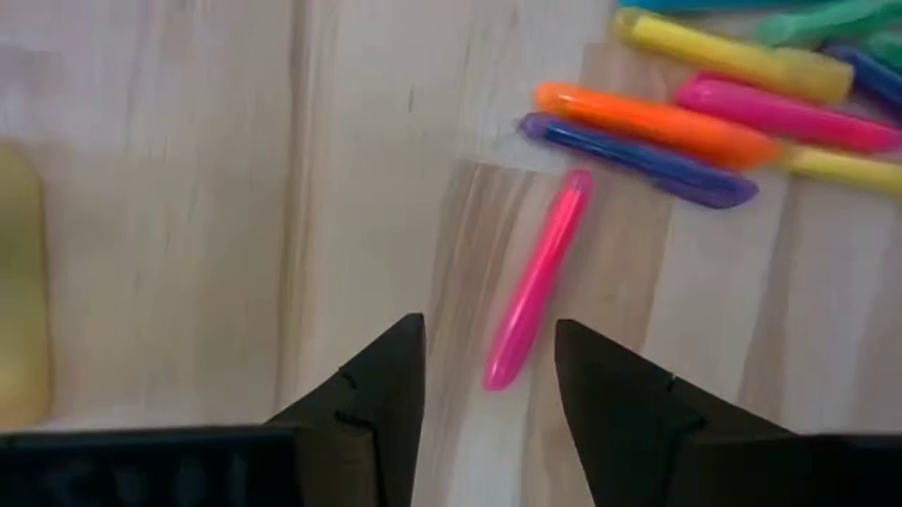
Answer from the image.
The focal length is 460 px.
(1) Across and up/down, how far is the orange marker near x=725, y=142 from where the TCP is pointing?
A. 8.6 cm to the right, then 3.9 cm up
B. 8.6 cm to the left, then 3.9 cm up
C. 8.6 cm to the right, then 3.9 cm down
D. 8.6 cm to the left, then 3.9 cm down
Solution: A. 8.6 cm to the right, then 3.9 cm up
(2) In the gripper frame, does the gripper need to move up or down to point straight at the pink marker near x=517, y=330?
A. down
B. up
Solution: A. down
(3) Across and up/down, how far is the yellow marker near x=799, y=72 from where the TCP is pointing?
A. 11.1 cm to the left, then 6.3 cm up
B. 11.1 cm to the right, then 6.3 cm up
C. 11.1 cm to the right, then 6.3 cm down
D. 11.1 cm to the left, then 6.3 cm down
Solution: B. 11.1 cm to the right, then 6.3 cm up
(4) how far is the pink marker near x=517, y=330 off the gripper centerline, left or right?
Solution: 1.3 cm to the right
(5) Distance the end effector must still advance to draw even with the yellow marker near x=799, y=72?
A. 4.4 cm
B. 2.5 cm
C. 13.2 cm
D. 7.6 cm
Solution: D. 7.6 cm
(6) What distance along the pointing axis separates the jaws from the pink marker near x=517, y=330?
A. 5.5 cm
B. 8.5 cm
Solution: A. 5.5 cm
